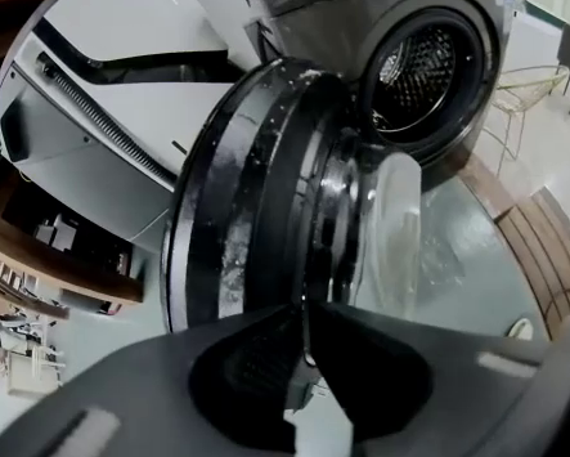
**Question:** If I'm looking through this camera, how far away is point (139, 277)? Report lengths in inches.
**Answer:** Estimated at 47 in.

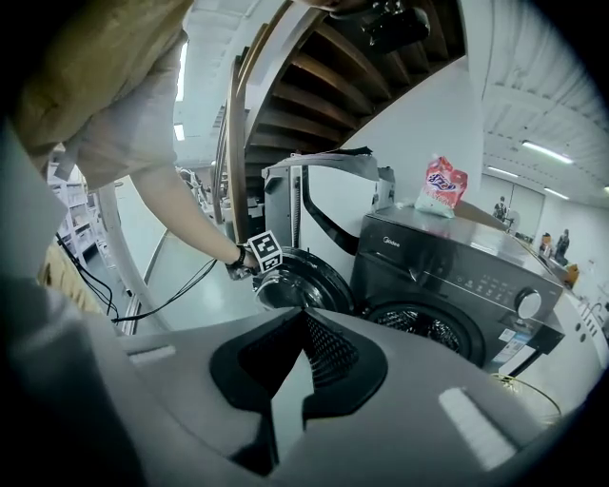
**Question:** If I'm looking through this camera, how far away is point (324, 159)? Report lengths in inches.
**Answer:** Estimated at 24 in.

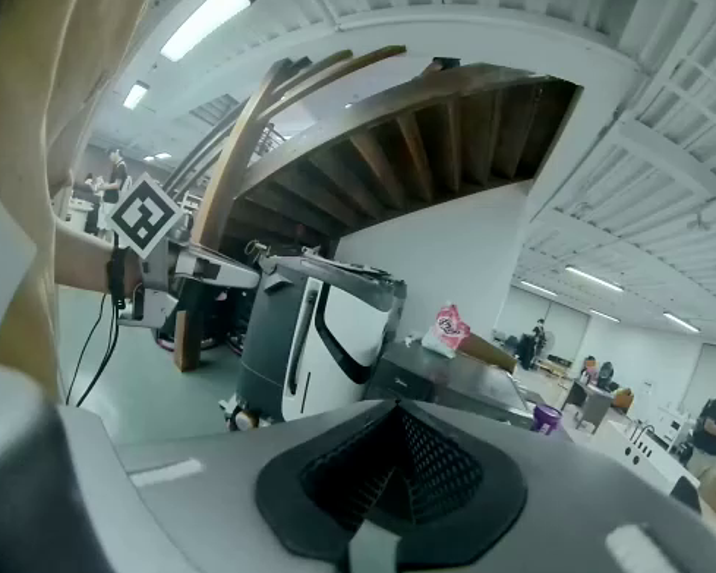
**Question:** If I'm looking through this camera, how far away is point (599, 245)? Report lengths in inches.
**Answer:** Estimated at 69 in.

